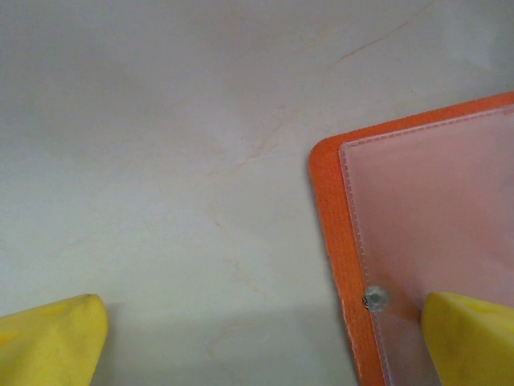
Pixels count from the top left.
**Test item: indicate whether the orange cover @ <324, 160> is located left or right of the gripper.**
Right

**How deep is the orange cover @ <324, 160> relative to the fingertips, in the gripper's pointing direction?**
0.025 meters

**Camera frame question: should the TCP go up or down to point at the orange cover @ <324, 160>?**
Up

